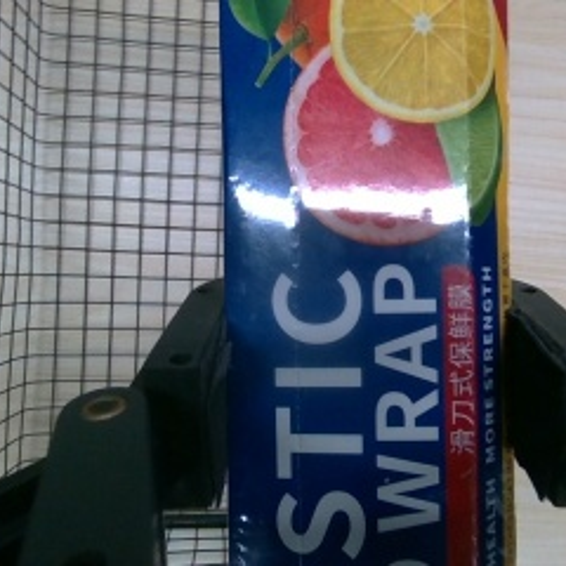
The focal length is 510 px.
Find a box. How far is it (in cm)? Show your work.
Location: (366, 79)
Edges: (227, 283), (507, 281)
Apparent size = √((507 - 227)² + (283 - 281)²) = 280 px
Physical size ≈ 4.6 cm
Distance = focal length × physical size / apparent size = 510 × 4.6 / 280 = 8.4 cm
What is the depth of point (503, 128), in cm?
8.4
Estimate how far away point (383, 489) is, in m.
0.081
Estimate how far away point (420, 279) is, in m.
0.082
